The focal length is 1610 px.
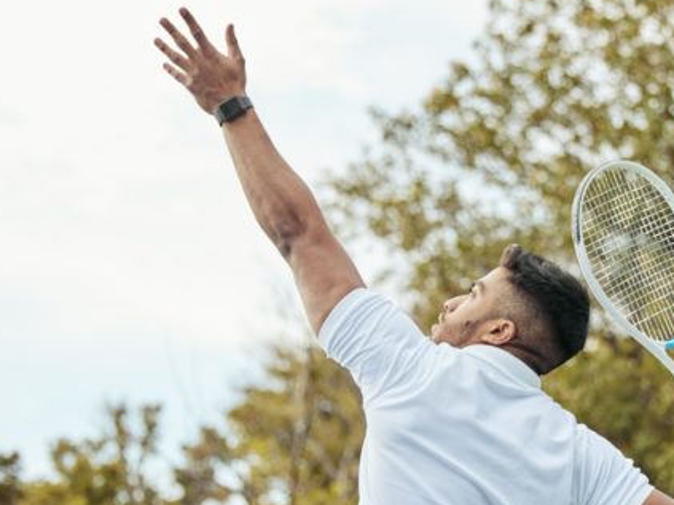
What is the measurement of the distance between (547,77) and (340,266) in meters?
14.3

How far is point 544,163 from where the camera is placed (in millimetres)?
17034

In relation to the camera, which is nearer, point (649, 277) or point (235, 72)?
point (235, 72)

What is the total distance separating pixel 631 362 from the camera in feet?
55.6

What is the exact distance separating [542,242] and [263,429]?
9.09m

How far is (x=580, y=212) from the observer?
4.09 metres

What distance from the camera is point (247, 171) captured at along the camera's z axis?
2.94 meters

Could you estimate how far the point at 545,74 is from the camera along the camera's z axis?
1686cm

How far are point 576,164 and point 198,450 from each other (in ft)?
20.9

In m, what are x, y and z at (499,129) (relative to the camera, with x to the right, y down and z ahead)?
(1.78, -1.34, 17.50)

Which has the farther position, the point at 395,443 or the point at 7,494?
the point at 7,494

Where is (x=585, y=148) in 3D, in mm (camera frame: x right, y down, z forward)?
(2616, -1091, 16830)

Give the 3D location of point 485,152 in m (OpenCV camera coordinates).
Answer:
(1.63, -1.11, 17.63)

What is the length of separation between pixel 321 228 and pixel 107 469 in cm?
2253

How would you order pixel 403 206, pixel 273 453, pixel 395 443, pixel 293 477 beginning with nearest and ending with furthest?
1. pixel 395 443
2. pixel 293 477
3. pixel 403 206
4. pixel 273 453

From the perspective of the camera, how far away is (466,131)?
17814 millimetres

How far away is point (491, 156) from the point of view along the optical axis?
17.7m

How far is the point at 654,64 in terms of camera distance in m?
16.0

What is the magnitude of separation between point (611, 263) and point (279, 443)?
1875cm

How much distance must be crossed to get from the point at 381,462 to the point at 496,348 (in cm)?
32

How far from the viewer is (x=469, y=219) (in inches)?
706

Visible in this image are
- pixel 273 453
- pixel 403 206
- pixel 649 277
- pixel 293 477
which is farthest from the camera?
pixel 273 453

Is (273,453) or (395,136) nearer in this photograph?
(395,136)
